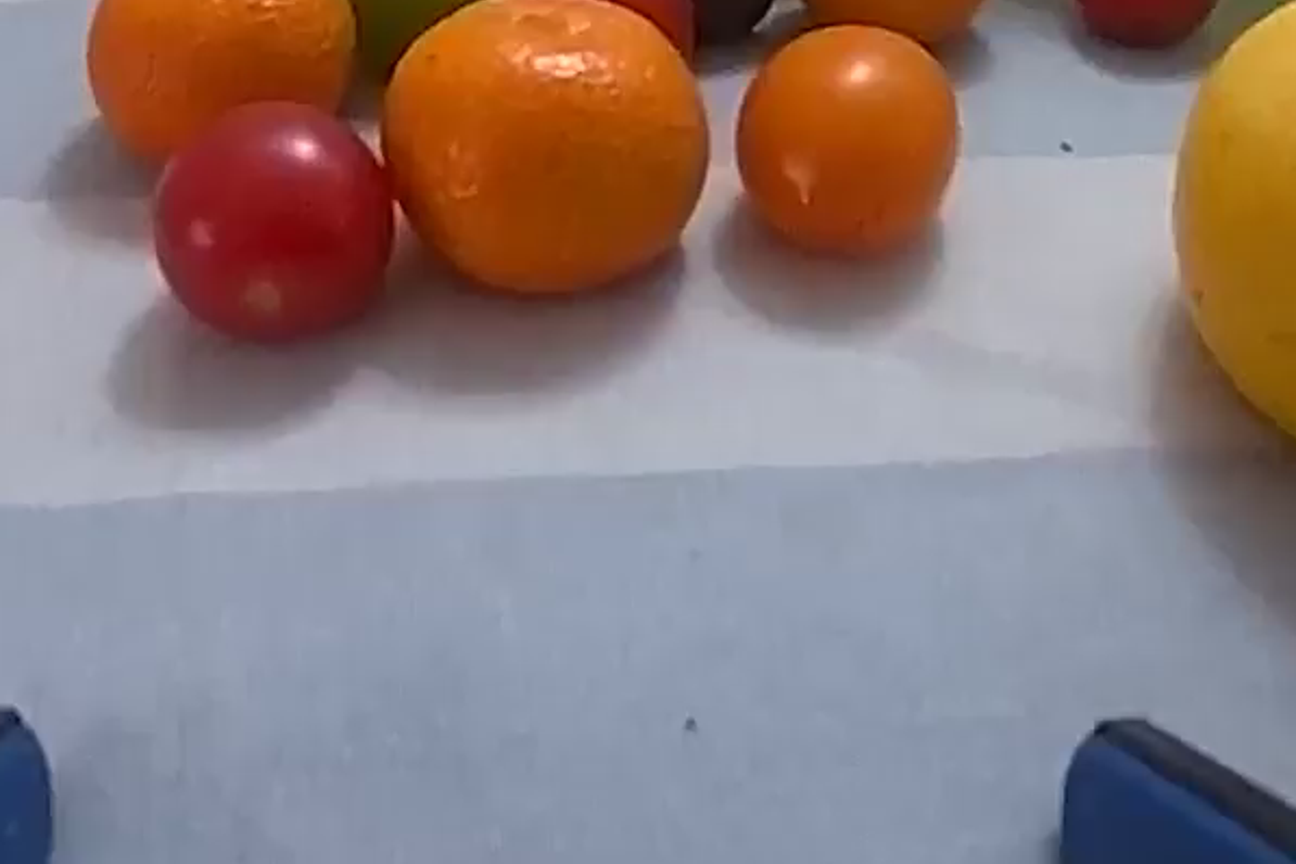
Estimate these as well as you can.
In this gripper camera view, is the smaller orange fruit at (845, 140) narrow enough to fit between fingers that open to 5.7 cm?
yep
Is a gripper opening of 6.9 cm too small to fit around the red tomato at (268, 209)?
nope
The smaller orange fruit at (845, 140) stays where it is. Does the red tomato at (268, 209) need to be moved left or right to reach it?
right
